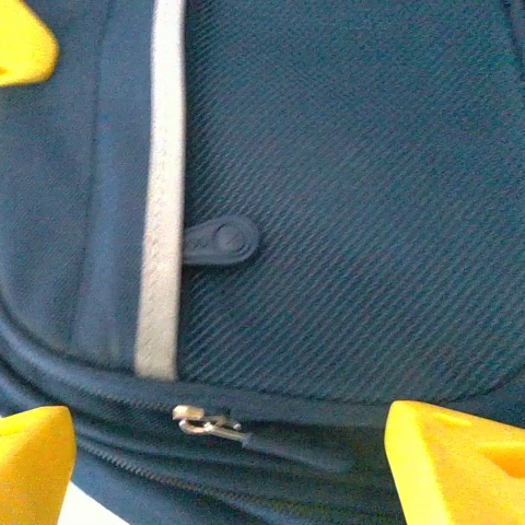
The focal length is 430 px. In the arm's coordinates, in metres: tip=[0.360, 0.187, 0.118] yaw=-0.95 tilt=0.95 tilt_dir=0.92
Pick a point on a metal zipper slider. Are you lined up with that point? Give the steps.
Metal zipper slider: at (230, 431)
Going straight down, the gripper lands at: (263, 431)
Offset right in the picture: about -0.009 m
Offset up in the picture: about 0.001 m
Picture right, in the arm's axes = (cos(yaw), sin(yaw)) = (cos(-0.95), sin(-0.95)) = (0.582, -0.813)
Picture up, in the arm's axes = (-sin(yaw), cos(yaw)) = (0.813, 0.582)
Move = offset right * picture right + offset up * picture up = -0.009 * (0.582, -0.813) + 0.001 * (0.813, 0.582) = (-0.004, 0.008) m
Target = tip + move = (0.360, 0.187) + (-0.004, 0.008) = (0.356, 0.195) m
Length of the move = sqrt((-0.004)^2 + 0.008^2) = 0.009 m
Lined up (within 0.02 m)? 0.009 < 0.02, so yes
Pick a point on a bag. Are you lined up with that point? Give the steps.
Bag: at (271, 219)
Going straight down, the gripper lands at: (263, 431)
Offset right in the picture: about 0.010 m
Offset up in the picture: about 0.057 m
Picture right, in the arm's axes = (cos(yaw), sin(yaw)) = (cos(-0.95), sin(-0.95)) = (0.582, -0.813)
Picture up, in the arm's axes = (-sin(yaw), cos(yaw)) = (0.813, 0.582)
Move = offset right * picture right + offset up * picture up = 0.010 * (0.582, -0.813) + 0.057 * (0.813, 0.582) = (0.052, 0.025) m
Target = tip + move = (0.360, 0.187) + (0.052, 0.025) = (0.412, 0.212) m
Length of the move = sqrt(0.052^2 + 0.025^2) = 0.058 m
Lined up (within 0.02 m)? 0.058 >= 0.02, so no
